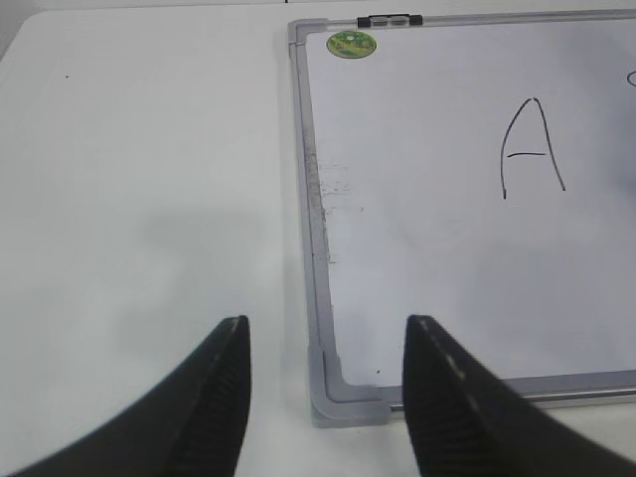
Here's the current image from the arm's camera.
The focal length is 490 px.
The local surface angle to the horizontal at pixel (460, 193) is 1 deg.
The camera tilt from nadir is 37 deg.
